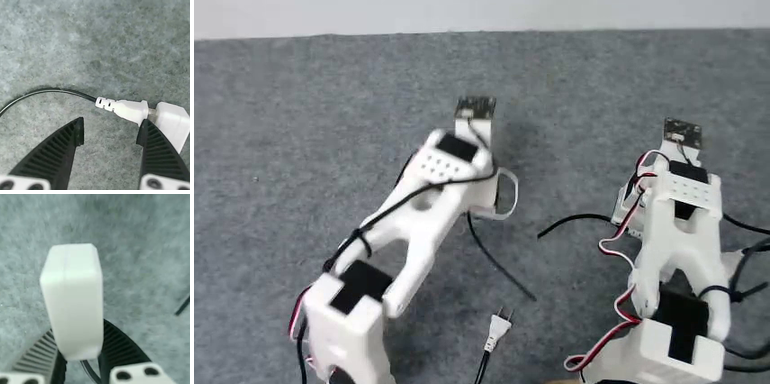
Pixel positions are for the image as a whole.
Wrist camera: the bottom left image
Where along the depth axis is the spot at column 47, row 369, counting from the camera? approx. 0.078 m
Please tell me the depth of the spot at column 66, row 296 as seen from the camera. approx. 0.076 m
Depth reading at the spot at column 122, row 231? approx. 0.142 m
Distance, the spot at column 28, row 276 to the spot at column 122, row 231? approx. 0.083 m
Estimate the distance between the camera and the spot at column 28, row 276. approx. 0.144 m
